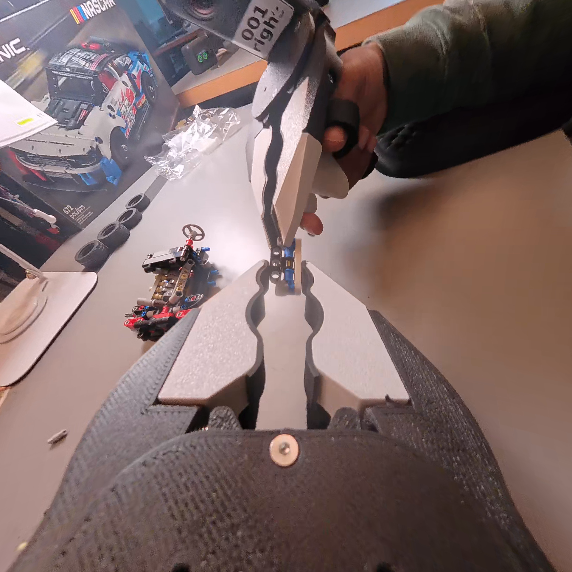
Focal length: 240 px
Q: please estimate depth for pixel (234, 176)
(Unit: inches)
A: 15.8 in
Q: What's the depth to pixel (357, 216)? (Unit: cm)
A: 25.4 cm
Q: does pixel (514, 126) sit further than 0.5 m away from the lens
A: no
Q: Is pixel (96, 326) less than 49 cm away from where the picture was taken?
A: yes
